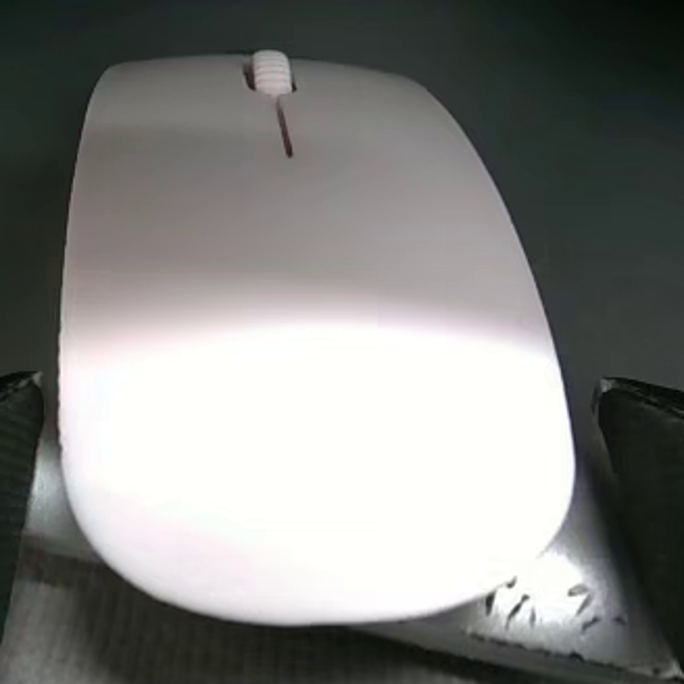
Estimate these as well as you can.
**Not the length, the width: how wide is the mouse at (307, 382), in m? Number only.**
0.055

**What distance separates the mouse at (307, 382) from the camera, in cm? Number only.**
8.7

